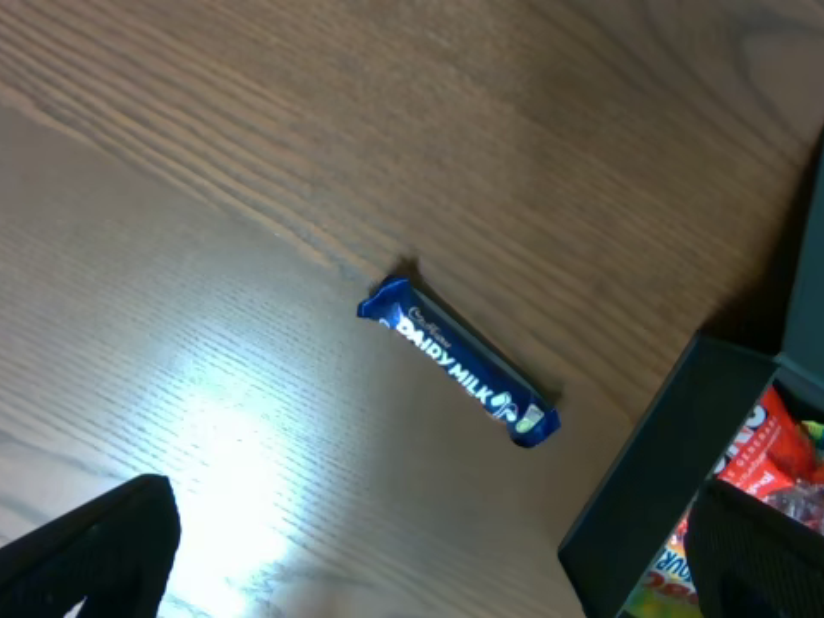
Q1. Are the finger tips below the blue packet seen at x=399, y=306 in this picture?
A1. Yes.

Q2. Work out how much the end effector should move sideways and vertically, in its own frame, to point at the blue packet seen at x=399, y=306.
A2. Left: 1.7 centimetres and down: 7.2 centimetres.

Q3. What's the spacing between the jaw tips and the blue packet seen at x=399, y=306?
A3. 23.9 centimetres.

